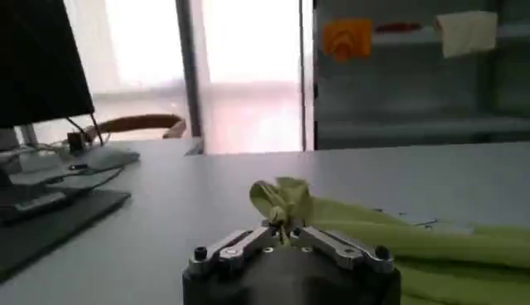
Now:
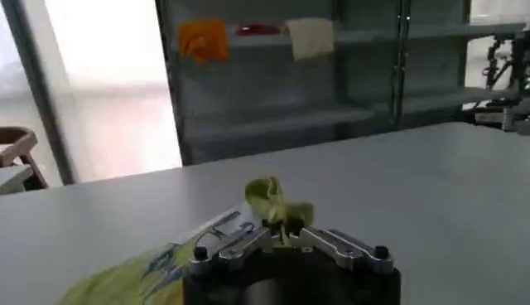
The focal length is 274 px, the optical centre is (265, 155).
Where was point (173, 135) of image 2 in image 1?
[292, 132]
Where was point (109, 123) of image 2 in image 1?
[239, 116]
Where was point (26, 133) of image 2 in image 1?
[179, 120]
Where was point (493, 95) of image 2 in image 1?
out of view
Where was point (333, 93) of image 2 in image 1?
[475, 99]
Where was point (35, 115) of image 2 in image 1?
[185, 106]
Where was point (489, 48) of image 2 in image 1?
out of view
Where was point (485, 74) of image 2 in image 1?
out of view
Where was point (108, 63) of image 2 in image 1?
[246, 63]
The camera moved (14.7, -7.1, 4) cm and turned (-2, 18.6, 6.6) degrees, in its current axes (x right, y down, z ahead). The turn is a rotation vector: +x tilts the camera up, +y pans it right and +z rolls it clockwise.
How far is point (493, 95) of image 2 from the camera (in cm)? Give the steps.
Same point in image 1: out of view, so can't triangulate
Estimated depth: about 160.7 cm
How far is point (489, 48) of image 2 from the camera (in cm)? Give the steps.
Same point in image 1: out of view, so can't triangulate
Estimated depth: about 197.3 cm
